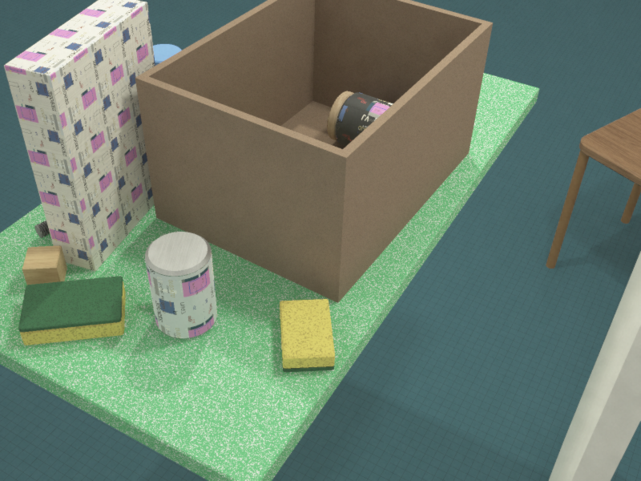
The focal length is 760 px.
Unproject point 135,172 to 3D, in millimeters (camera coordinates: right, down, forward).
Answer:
(-247, -91, 1015)

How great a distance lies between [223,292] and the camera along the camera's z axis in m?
0.958

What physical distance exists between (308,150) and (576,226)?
1.893 meters

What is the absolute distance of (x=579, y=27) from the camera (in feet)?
11.992

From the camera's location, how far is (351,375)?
79.40 inches

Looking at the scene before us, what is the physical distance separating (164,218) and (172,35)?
2635 millimetres

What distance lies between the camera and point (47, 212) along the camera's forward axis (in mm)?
939

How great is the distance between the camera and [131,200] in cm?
102.3

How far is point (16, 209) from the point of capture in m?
2.506

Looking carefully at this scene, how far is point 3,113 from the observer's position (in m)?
2.949

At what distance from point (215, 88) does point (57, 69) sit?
284 millimetres

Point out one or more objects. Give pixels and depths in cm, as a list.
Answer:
- box (87, 127): 88.2 cm
- sponge (306, 336): 87.0 cm

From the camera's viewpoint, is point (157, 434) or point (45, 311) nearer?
point (157, 434)

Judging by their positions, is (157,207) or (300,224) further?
(157,207)

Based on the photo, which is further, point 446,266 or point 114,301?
point 446,266

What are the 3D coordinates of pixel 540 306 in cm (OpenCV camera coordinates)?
(64.7, 19.4, 222.8)

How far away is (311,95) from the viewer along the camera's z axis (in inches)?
51.11

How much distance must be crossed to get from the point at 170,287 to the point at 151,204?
0.274 m
